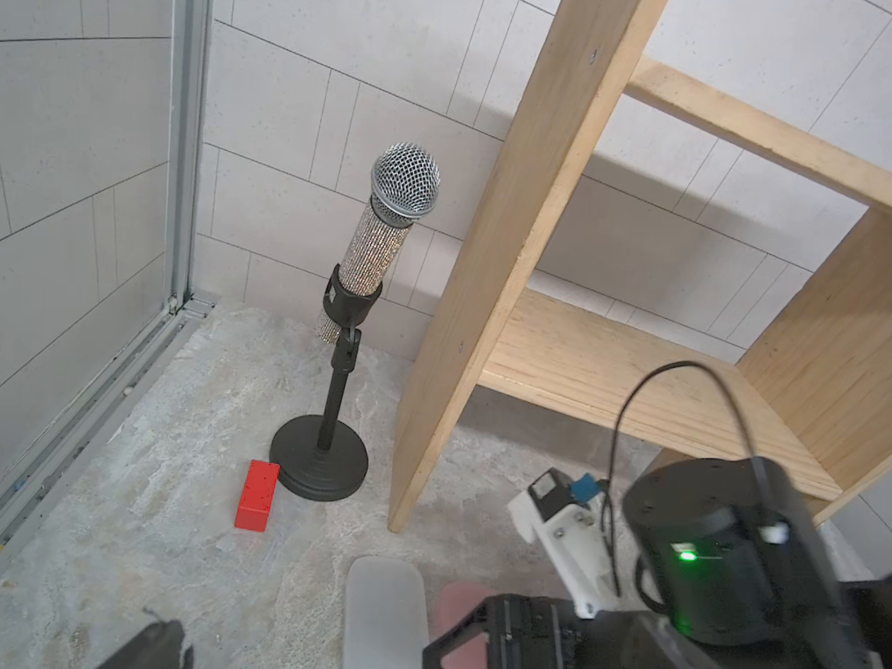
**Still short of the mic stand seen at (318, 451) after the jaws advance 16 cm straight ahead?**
yes

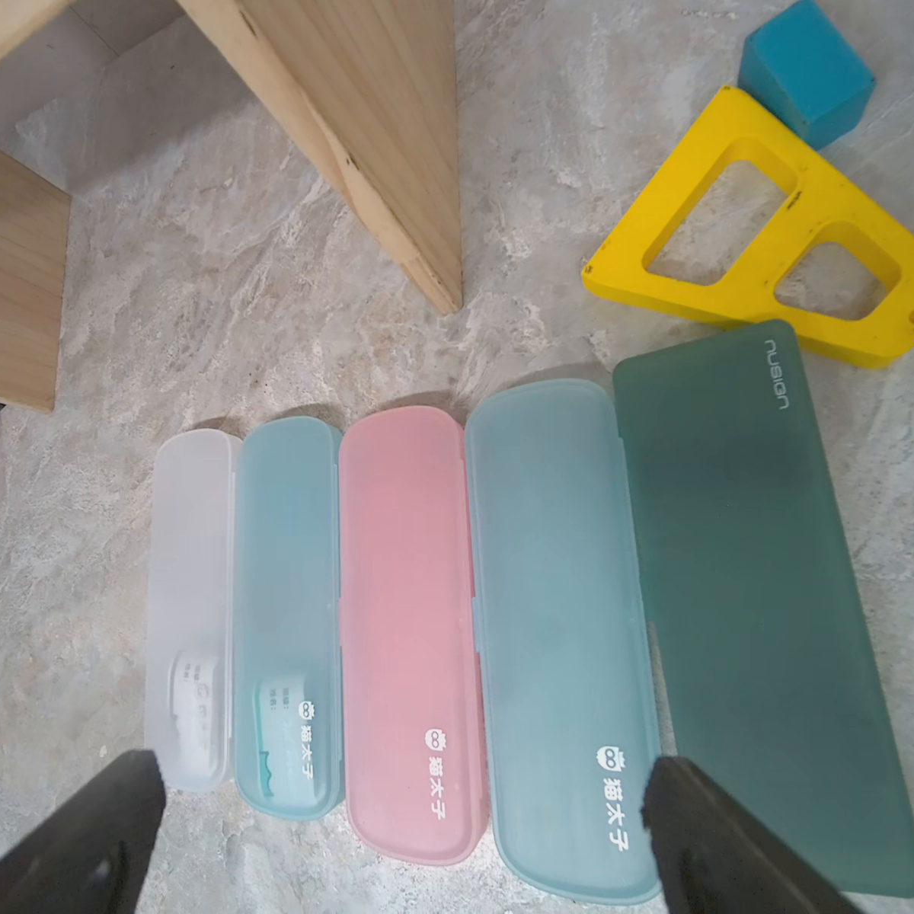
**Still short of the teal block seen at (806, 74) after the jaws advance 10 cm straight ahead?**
yes

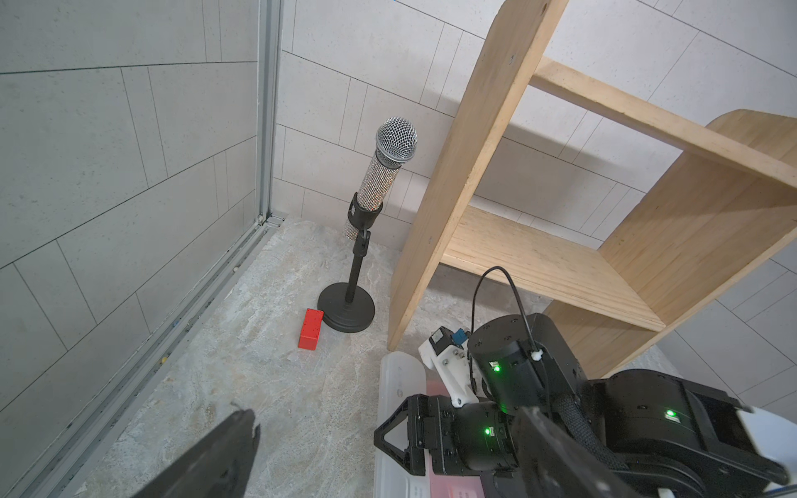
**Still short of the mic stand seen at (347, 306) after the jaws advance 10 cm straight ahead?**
yes

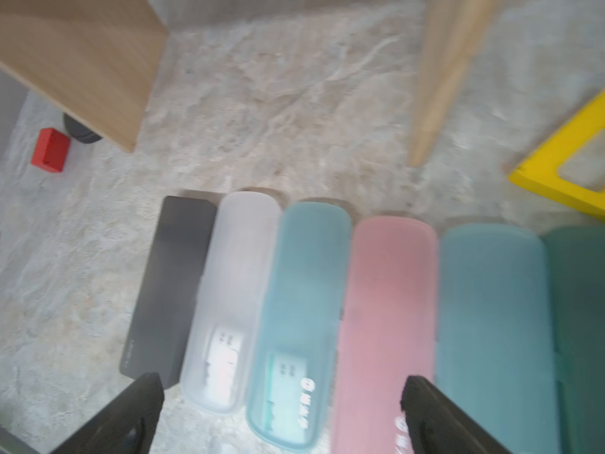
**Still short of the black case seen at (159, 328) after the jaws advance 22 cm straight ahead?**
no

